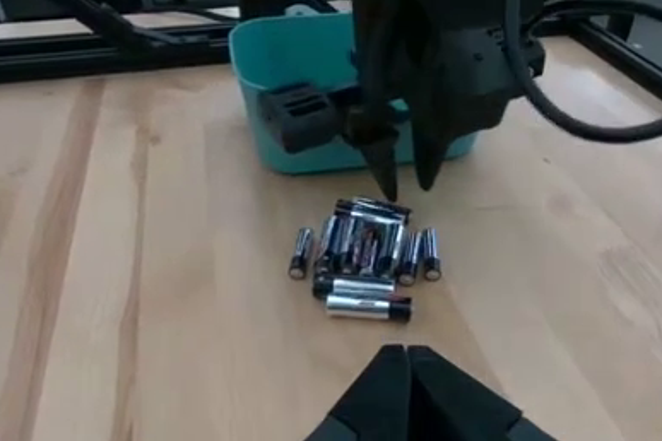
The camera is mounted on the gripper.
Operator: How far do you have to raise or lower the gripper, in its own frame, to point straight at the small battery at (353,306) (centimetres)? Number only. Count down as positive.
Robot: 7.9
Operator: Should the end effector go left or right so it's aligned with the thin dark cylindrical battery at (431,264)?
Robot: right
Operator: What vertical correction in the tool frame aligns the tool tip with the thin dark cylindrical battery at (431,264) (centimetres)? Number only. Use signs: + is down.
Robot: 6.5
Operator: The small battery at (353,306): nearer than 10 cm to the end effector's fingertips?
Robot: No
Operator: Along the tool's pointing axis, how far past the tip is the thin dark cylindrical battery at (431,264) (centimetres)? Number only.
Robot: 23.2
